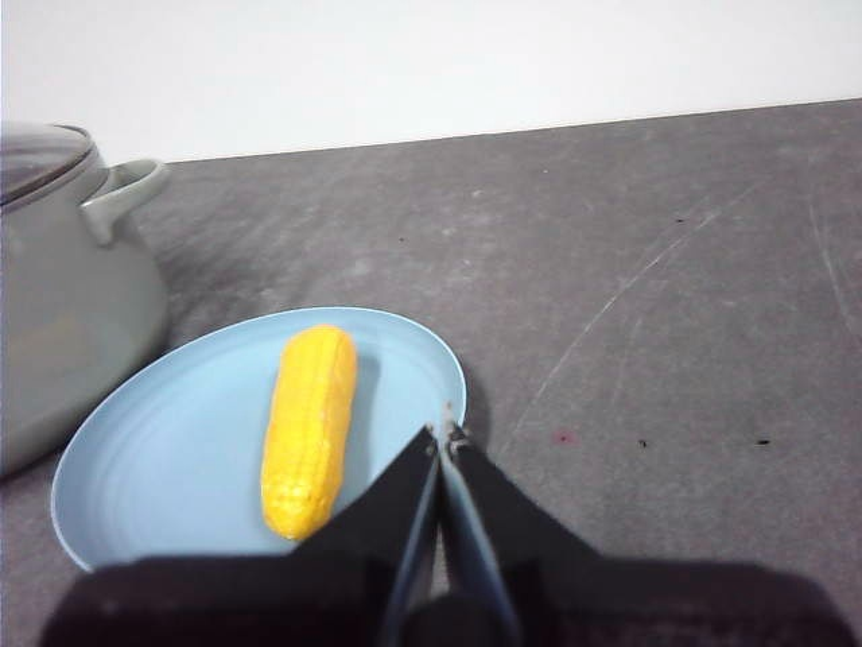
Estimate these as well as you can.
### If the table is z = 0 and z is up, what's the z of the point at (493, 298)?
0 cm

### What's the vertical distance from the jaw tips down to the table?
12 cm

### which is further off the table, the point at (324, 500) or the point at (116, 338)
The point at (116, 338)

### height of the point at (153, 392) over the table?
2 cm

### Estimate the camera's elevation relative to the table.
22 cm

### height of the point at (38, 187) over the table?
14 cm

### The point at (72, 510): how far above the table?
2 cm

